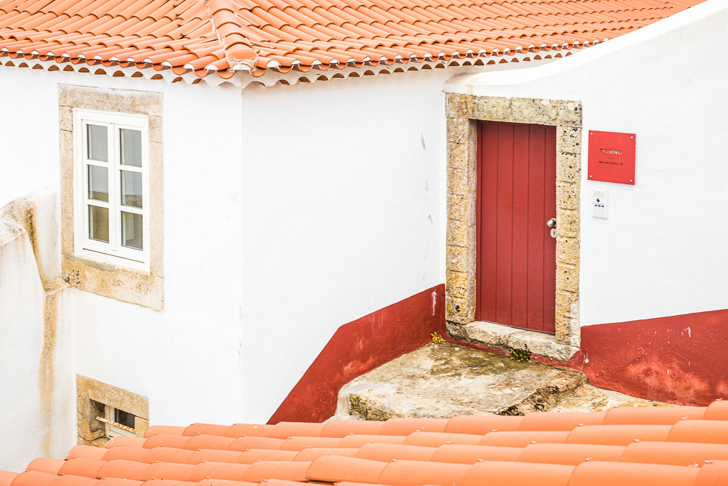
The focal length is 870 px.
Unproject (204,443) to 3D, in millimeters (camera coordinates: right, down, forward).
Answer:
(-944, 1181, 5148)

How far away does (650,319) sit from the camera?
6930 millimetres

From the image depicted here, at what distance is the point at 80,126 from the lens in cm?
703

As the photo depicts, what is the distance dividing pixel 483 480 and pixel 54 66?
5187 millimetres

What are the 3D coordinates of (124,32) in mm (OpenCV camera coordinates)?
(-1789, -1568, 6500)

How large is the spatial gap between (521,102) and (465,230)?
1.29 m

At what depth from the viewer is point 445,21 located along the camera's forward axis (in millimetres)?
8016

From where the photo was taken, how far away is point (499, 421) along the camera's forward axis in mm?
4211

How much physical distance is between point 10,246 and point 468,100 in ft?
13.1

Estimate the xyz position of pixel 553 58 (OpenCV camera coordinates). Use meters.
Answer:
(1.86, -1.81, 8.55)

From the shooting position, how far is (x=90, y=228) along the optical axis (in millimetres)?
7230

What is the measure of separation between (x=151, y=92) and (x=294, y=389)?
2.53 m

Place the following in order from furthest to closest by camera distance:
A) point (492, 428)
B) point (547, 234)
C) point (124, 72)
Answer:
point (547, 234) > point (124, 72) > point (492, 428)

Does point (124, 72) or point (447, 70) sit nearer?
point (124, 72)

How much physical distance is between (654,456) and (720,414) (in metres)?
0.51

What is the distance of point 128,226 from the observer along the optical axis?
700 cm

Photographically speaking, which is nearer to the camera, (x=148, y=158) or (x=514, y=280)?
(x=148, y=158)

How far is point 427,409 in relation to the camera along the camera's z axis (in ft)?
22.1

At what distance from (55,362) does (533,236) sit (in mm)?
4269

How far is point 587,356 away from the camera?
7.36m

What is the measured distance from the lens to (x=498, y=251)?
8.02m

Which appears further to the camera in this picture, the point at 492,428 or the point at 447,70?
the point at 447,70

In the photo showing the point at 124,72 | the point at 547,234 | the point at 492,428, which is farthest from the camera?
the point at 547,234
